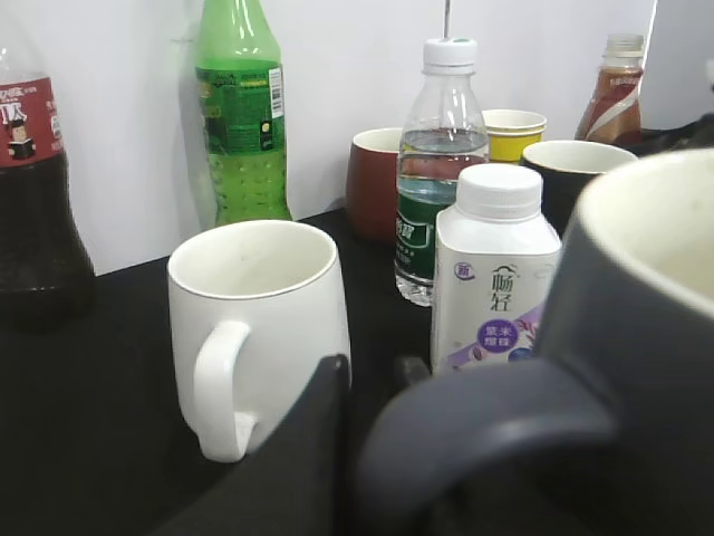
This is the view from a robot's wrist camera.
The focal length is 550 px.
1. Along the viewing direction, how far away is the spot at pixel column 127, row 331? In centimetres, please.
34.8 cm.
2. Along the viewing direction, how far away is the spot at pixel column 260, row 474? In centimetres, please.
7.0 cm.
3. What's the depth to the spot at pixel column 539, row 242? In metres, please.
0.250 m.
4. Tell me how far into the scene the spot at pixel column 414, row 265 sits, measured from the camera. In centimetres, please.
36.1 cm.
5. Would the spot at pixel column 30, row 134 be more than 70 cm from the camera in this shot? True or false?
False.
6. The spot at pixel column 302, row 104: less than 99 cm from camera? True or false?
True.
